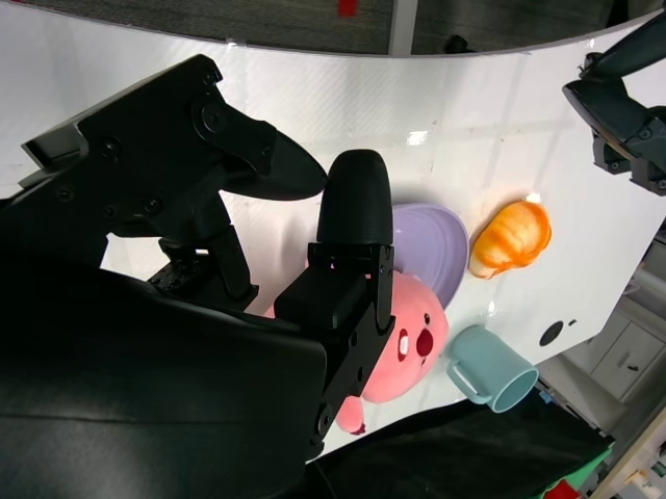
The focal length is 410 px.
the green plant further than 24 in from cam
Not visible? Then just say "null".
null

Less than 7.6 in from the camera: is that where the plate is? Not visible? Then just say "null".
No.

